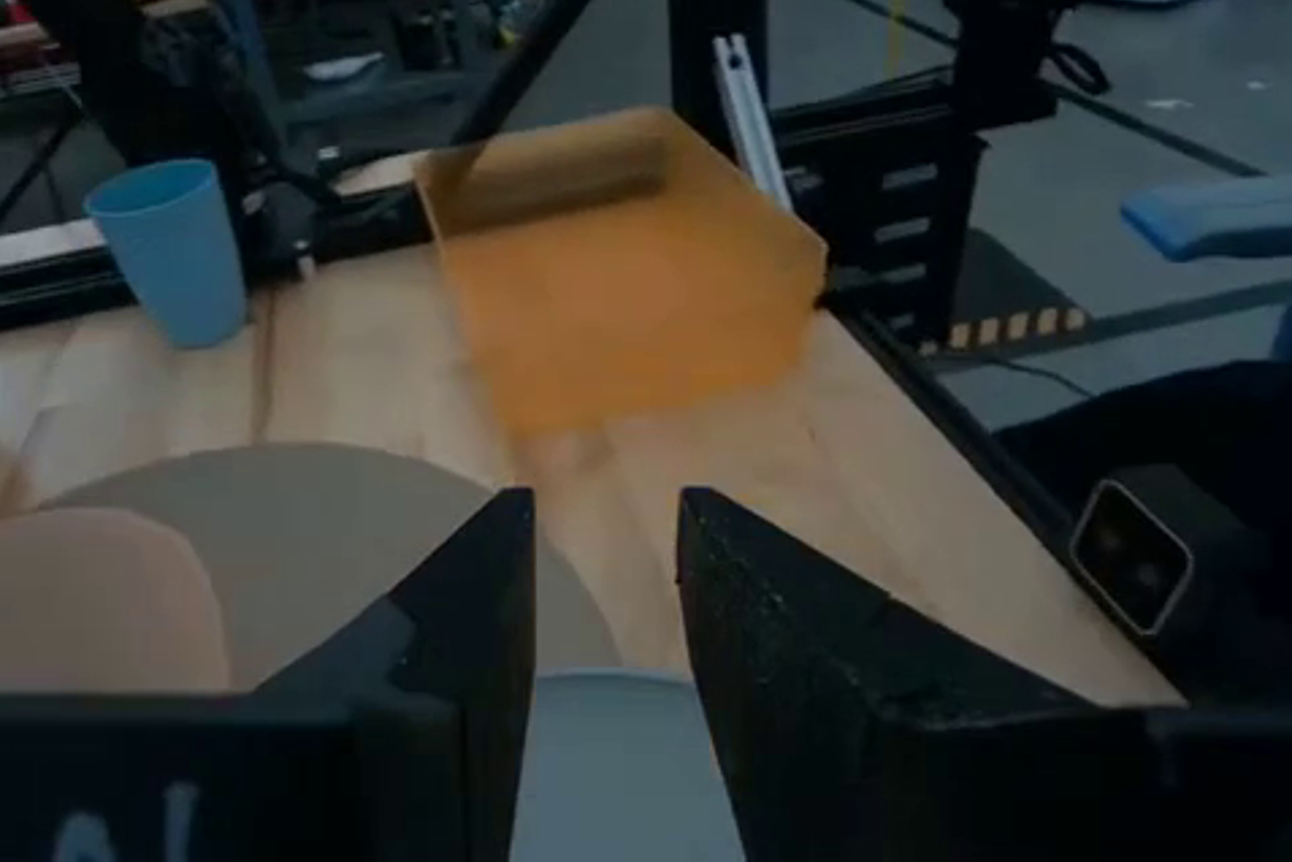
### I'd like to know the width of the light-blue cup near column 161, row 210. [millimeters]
72

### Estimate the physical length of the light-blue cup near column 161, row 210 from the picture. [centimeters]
12

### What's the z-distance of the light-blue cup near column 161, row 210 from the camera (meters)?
0.52

